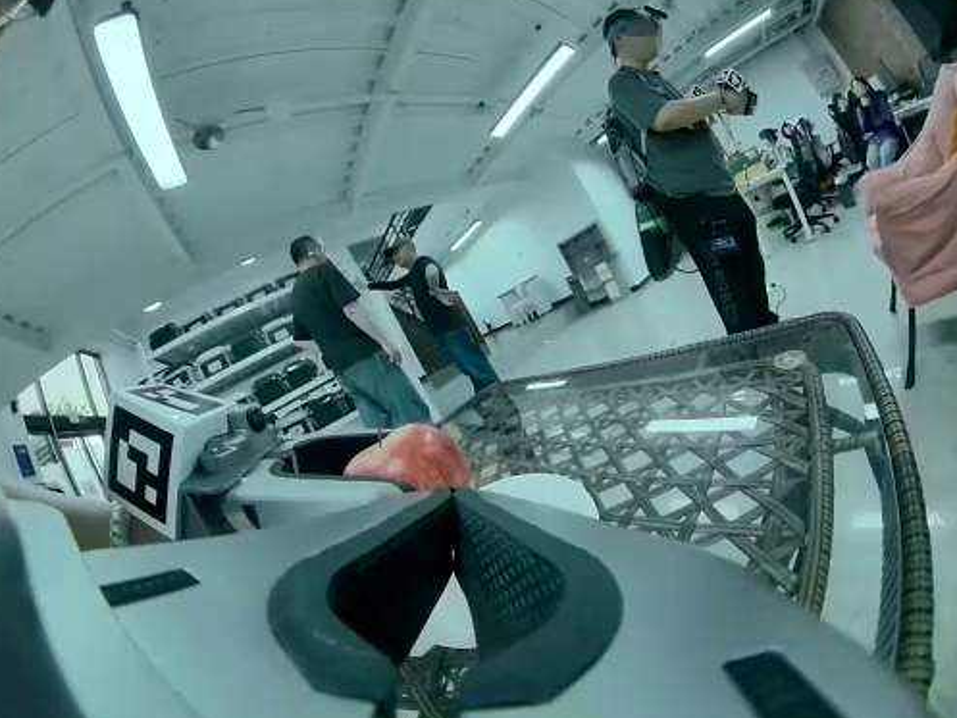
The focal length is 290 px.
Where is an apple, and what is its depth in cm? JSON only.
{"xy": [409, 457], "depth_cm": 15.7}
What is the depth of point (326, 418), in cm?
245.4
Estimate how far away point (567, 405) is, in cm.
39.1
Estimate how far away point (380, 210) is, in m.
3.477
